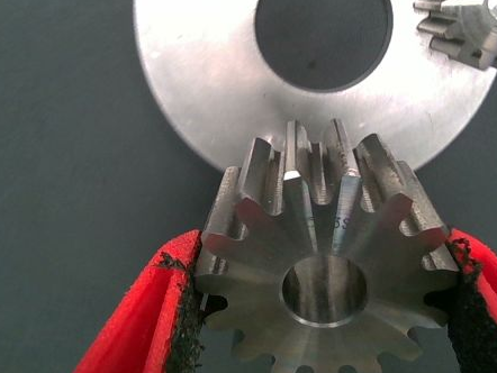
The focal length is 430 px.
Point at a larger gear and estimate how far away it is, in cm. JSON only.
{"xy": [368, 226], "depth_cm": 7.5}
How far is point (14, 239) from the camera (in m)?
0.186
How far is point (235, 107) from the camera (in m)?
0.162
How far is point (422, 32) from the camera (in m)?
0.152
